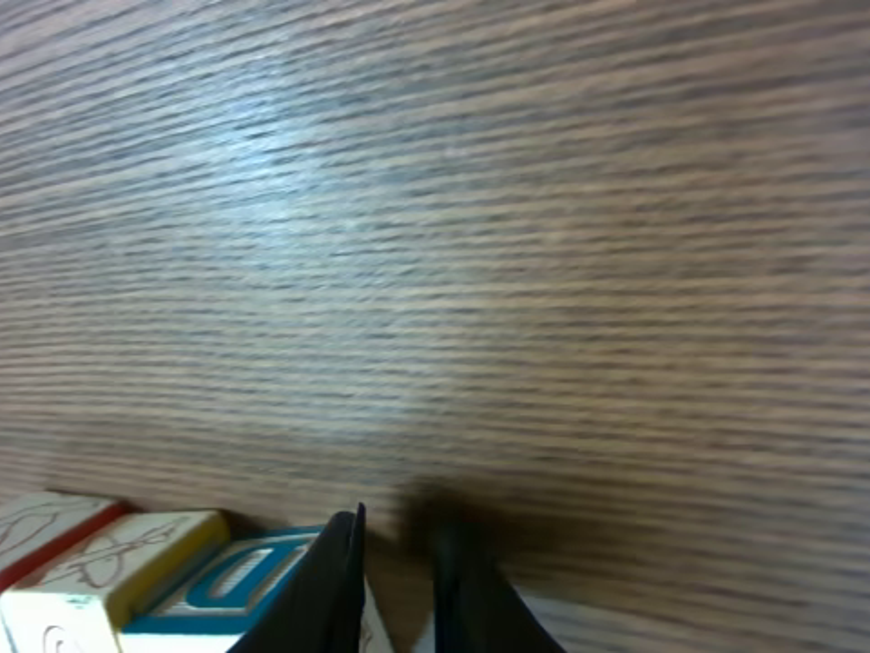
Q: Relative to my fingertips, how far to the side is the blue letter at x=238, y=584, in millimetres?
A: 27 to the left
